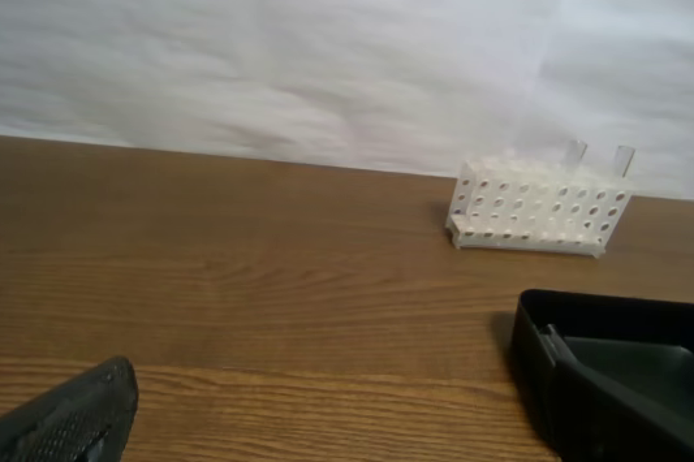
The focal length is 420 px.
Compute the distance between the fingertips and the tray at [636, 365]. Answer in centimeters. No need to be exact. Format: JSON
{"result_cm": 36}
